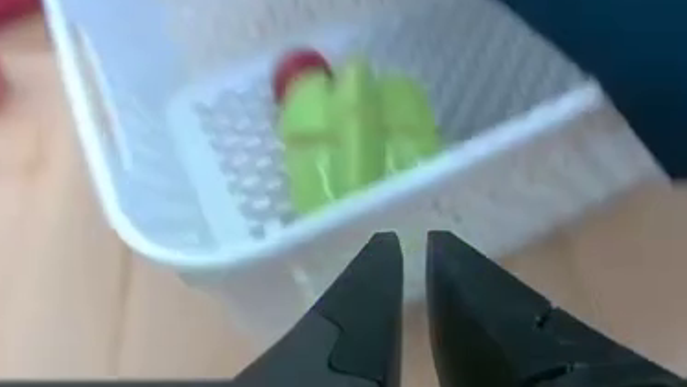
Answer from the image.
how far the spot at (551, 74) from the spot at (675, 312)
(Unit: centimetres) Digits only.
9.7
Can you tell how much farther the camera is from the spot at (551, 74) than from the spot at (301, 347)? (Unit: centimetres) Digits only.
16.4
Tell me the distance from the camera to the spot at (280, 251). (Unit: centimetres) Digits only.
12.6
